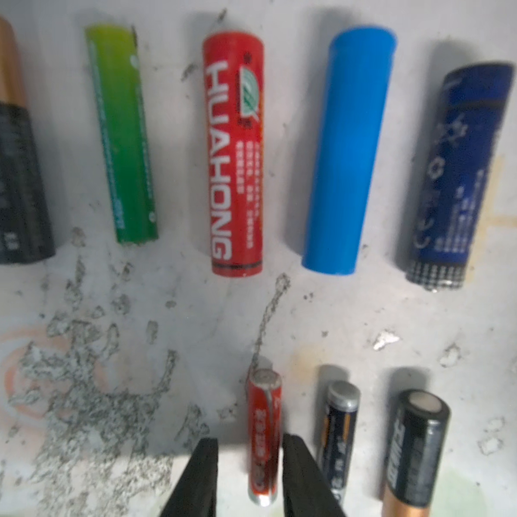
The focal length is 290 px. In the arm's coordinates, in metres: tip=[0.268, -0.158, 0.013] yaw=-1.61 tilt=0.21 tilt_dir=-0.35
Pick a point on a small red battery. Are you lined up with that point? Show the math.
Small red battery: pixel (264, 448)
Where the gripper would land: (251, 437)
Gap right in the picture: about 0.004 m
Gap up in the picture: about 0.002 m
Picture right, in the arm's axes = (cos(yaw), sin(yaw)) = (cos(-1.61), sin(-1.61)) = (-0.039, -0.999)
Picture up, in the arm's axes = (-sin(yaw), cos(yaw)) = (0.999, -0.039)
Move = gap right * picture right + gap up * picture up = 0.004 * (-0.039, -0.999) + 0.002 * (0.999, -0.039) = (0.002, -0.004) m
Target = tip + move = (0.268, -0.158) + (0.002, -0.004) = (0.270, -0.162) m
Distance to move = sqrt(0.002^2 + (-0.004)^2) = 0.004 m
Lined up (within 0.02 m)? 0.004 < 0.02, so yes
